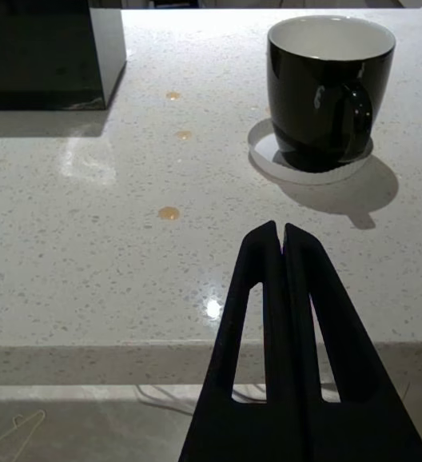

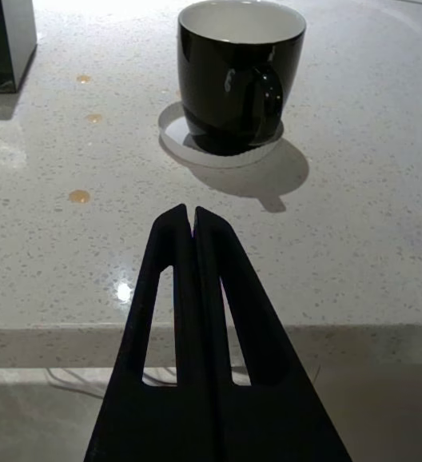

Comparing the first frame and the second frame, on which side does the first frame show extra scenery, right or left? Left.
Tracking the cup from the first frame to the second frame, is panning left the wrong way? No.
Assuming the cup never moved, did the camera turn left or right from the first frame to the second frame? Right.
